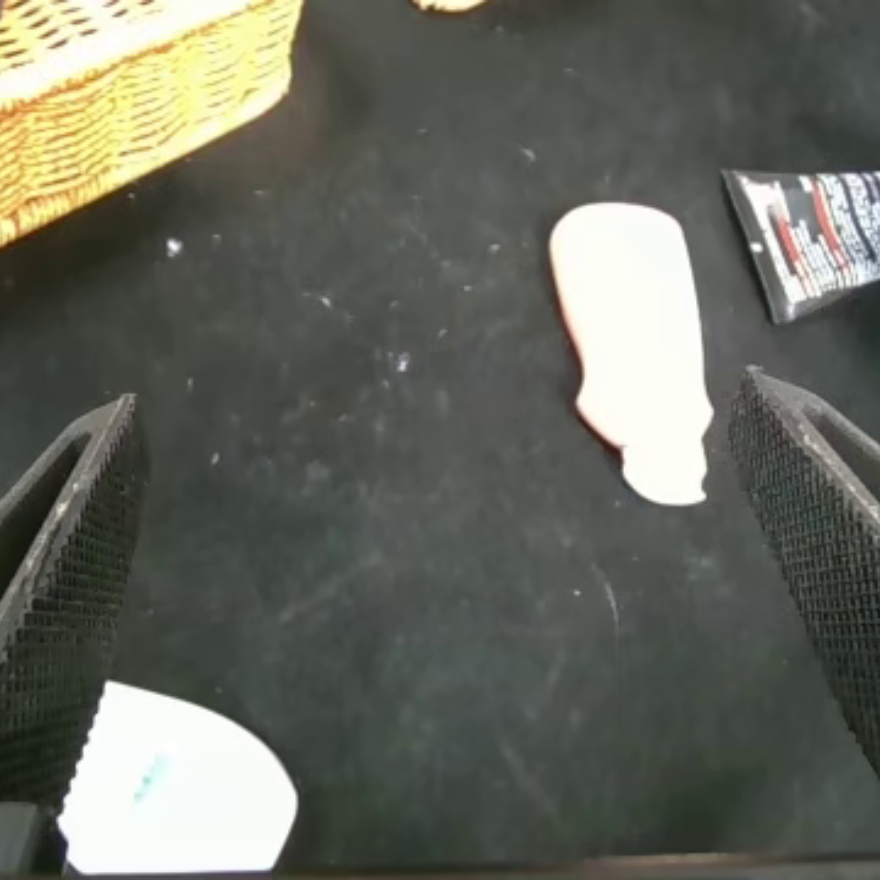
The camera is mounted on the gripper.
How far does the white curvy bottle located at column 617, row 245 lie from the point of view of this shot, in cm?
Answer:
Its depth is about 29.9 centimeters.
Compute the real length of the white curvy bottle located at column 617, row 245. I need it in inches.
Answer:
Best guess, 4.6 inches.
